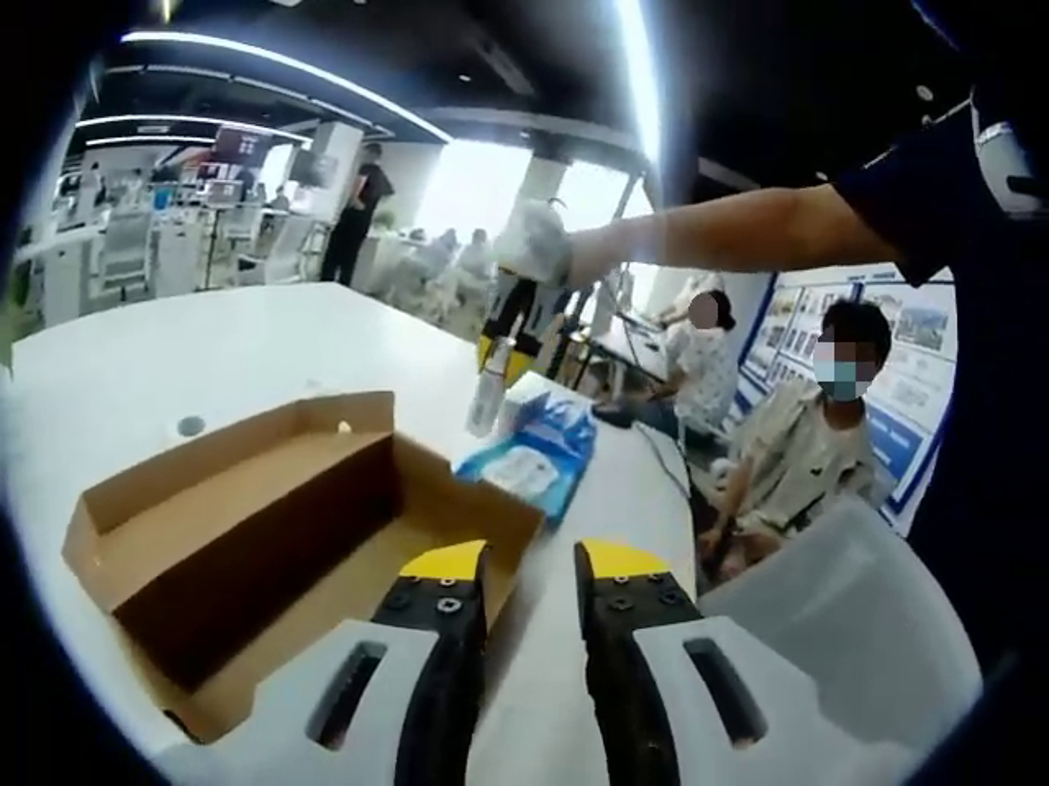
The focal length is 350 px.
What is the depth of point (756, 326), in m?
3.701
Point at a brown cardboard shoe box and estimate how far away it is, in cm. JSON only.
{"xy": [267, 531], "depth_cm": 15.9}
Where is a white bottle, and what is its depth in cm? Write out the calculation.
Position in the image: (489, 393)
Opposite edges: (476, 436), (505, 337)
Size in pixels = √((505 − 476)² + (436 − 337)²) = 103 px
True size ≈ 12.4 cm
Distance from the camera = focal length × true size / size in pixels = 350 × 12.4 / 103 = 42.1 cm
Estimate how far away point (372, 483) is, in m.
0.271
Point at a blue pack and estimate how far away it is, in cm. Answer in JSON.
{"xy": [536, 465], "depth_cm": 42.6}
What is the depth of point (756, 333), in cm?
364.2
